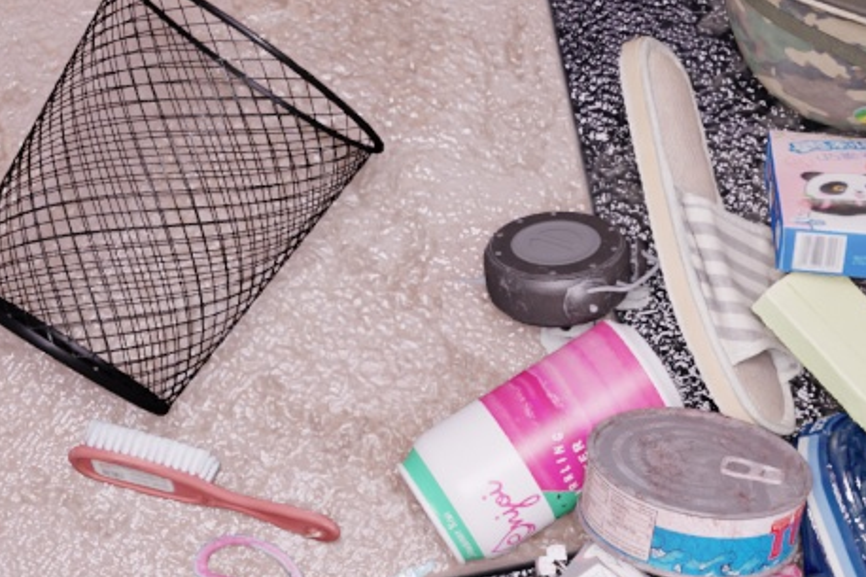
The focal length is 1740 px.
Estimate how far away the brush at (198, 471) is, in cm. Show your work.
Opposite edges: (71, 449), (338, 525)
Real span parallel to the image plane: about 17.2 cm
Span in the image = sqrt((338 - 71)^2 + (525 - 449)^2) = 278 px
Depth = focal length * real span / span in the image = 1740 * 17.2 / 278 = 107.7 cm
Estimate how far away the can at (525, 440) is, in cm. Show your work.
Opposite edges: (427, 516), (664, 366)
Real span parallel to the image plane: about 17.2 cm
Span in the image = sqrt((664 - 427)^2 + (516 - 366)^2) = 280 px
Depth = focal length * real span / span in the image = 1740 * 17.2 / 280 = 106.9 cm
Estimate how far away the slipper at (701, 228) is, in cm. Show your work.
Opposite edges: (663, 42), (758, 424)
Real span parallel to the image plane: about 24.6 cm
Span in the image = sqrt((758 - 663)^2 + (424 - 42)^2) = 394 px
Depth = focal length * real span / span in the image = 1740 * 24.6 / 394 = 108.6 cm
